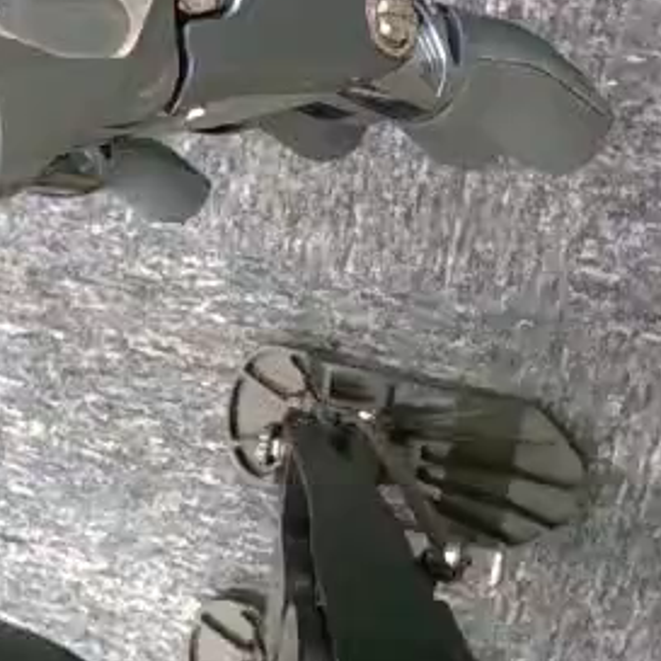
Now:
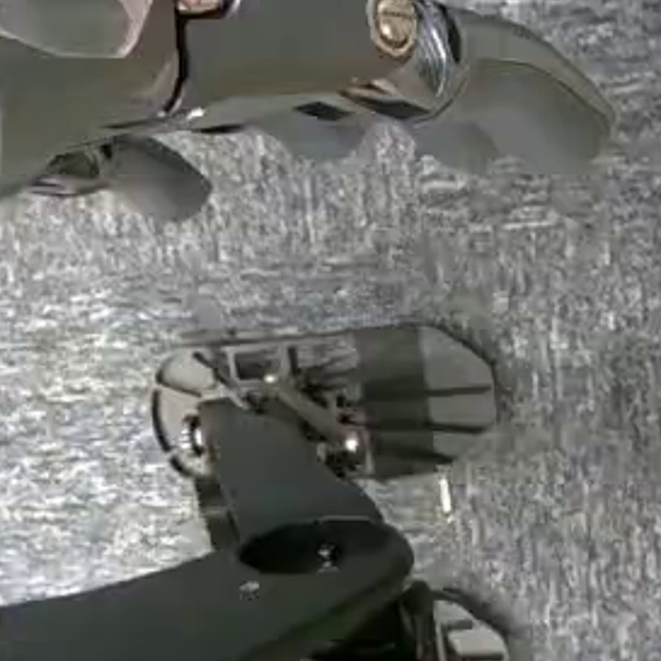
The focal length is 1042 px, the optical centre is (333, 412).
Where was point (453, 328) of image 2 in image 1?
[558, 414]
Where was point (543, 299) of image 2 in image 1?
[658, 417]
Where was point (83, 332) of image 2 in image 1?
[185, 294]
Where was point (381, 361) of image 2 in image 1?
[477, 427]
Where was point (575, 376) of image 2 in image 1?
out of view
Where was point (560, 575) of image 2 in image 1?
out of view
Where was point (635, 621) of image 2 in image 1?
out of view
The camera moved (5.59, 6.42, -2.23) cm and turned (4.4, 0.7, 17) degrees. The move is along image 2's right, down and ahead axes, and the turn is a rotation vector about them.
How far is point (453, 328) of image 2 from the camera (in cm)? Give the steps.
Match in image 1: (558, 414)
Lens distortion: small
With the camera's turn undone = (558, 414) rotated by (-4.4, -0.7, -17) degrees = (548, 429)
Disparity in y = 429 - 328 = 101 px
Pixels from centre = 429 - 412 = 17 px
Depth = (focal length · move down - pixels from centre · move ahead) / disparity = (1042 · 6.42 - 17 · (-2.23)) / 101 = (6689.64 - (-37.91)) / 101 = 6727.55 / 101 = 66.6 cm
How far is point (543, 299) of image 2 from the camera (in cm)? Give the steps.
Match in image 1: (658, 417)
Lens distortion: small
With the camera's turn undone = (658, 417) rotated by (-4.4, -0.7, -17) degrees = (643, 403)
Disparity in y = 403 - 299 = 104 px
Pixels from centre = 403 - 412 = -9 px
Depth = (focal length · move down - pixels from centre · move ahead) / disparity = (1042 · 6.42 - (-9) · (-2.23)) / 104 = (6689.64 - 20.07) / 104 = 6669.57 / 104 = 64.1 cm
